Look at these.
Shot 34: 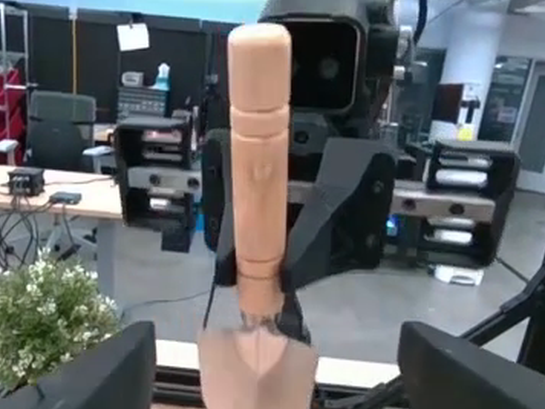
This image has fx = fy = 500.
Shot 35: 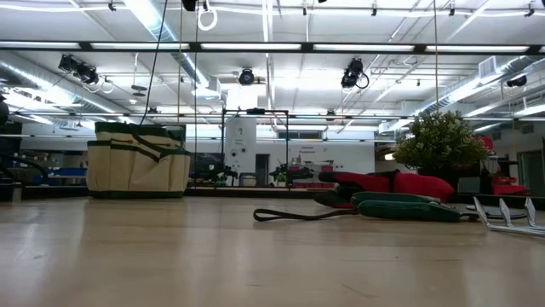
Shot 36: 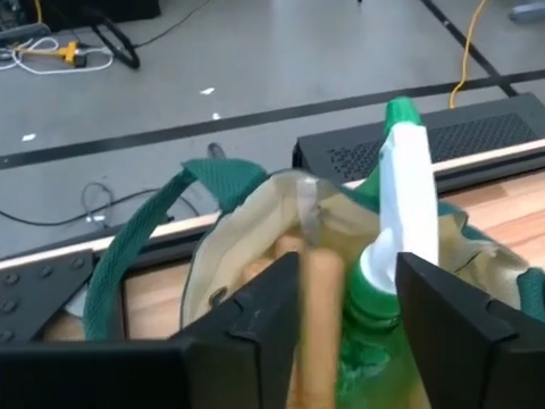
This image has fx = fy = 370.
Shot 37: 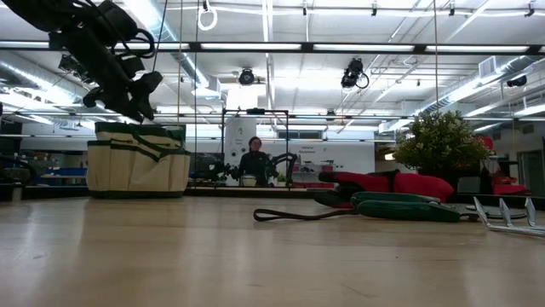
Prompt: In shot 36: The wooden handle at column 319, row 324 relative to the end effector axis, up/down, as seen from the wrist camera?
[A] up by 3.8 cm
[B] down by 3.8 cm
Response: [B]

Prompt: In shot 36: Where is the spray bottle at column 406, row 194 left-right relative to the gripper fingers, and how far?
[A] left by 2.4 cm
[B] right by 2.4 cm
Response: [B]

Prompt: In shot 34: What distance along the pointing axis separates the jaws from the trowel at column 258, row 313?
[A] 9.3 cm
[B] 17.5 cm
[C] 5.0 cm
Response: [C]

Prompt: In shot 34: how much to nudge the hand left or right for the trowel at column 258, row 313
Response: left by 0.3 cm

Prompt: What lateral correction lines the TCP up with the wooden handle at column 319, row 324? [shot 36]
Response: left by 0.9 cm

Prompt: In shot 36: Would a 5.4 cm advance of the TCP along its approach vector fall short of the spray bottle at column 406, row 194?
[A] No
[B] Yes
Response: [A]

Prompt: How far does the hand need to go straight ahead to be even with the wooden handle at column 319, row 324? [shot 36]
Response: 2.5 cm

